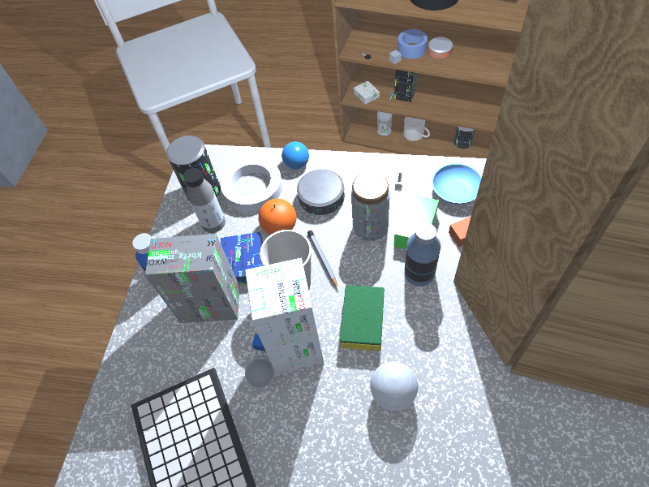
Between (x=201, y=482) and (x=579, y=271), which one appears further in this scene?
(x=201, y=482)

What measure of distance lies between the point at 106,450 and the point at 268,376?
0.254 metres

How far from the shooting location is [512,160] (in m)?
0.556

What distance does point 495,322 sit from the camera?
753 millimetres

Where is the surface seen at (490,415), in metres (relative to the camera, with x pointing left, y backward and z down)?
(-0.233, -0.740, 0.241)

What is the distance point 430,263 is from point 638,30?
48.1 cm

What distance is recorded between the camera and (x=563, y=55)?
0.427m

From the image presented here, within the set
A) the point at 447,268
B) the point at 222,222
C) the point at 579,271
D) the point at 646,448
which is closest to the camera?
the point at 579,271

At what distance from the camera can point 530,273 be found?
605mm

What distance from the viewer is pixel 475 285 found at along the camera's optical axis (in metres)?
0.772

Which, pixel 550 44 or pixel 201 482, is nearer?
pixel 550 44

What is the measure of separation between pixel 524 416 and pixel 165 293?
540 millimetres

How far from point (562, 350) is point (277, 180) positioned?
21.78 inches

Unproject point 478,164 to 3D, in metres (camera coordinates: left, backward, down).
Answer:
(-0.288, -0.984, -0.148)

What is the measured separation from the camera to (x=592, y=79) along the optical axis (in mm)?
406

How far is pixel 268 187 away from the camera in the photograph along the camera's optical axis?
96.1cm

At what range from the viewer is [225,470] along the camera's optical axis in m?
0.711
